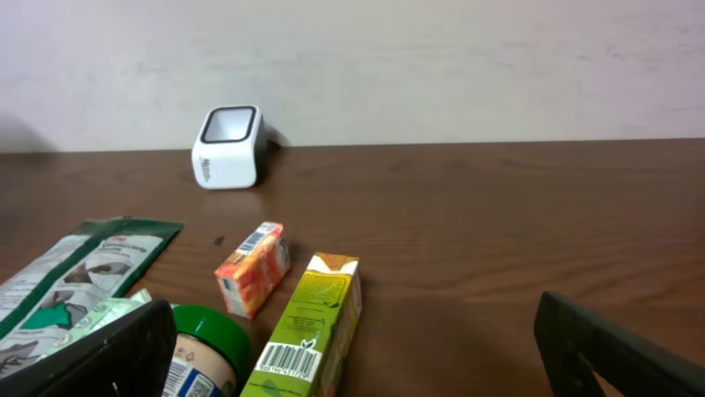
The green packet near 89,269 would fall on which page of a book spread, right or left, if the image is printed mirrored?
right
For 'the gripper does not have the green packet near 89,269 on its ___ side' to be inaccurate in the camera view, which word goes in the blank, left or right?
left
